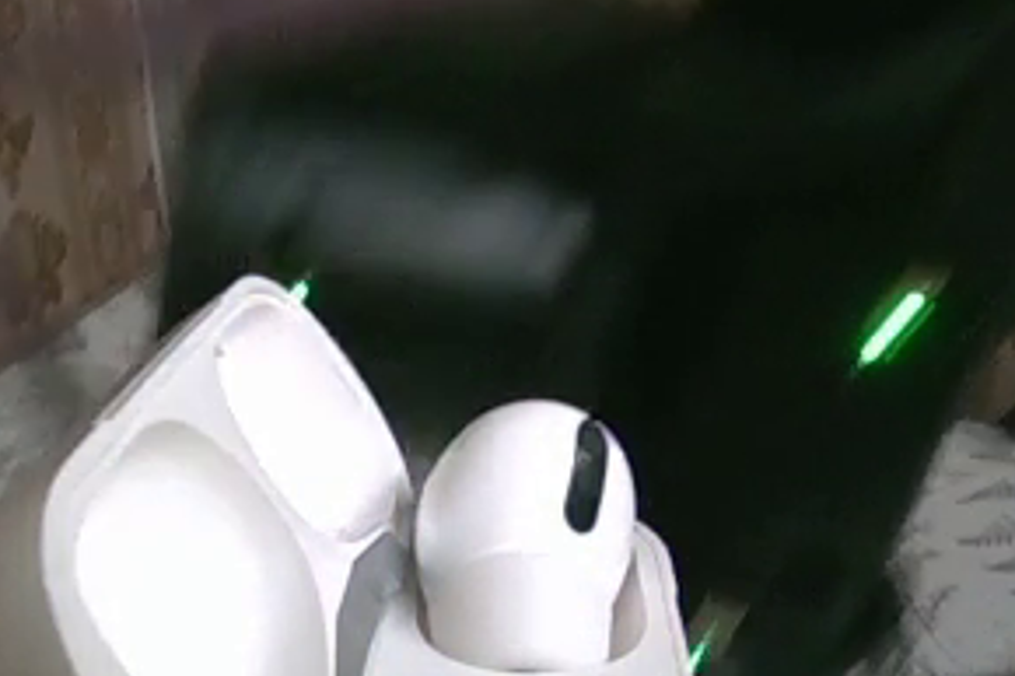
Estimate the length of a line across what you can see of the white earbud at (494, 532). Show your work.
True size ≈ 1.4 cm
Endpoints: (419, 524), (631, 547)
Size in the image = sqrt((631 - 419)^2 + (547 - 524)^2) = 213 px
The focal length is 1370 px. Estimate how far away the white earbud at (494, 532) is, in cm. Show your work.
Depth = focal length * true size / size in the image = 1370 * 1.4 / 213 = 9.0 cm
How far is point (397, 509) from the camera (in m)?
0.097
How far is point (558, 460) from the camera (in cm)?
8.8
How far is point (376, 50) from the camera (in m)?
0.167
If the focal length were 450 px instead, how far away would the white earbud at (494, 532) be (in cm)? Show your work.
Depth = focal length * true size / size in the image = 450 * 1.4 / 213 = 3.0 cm
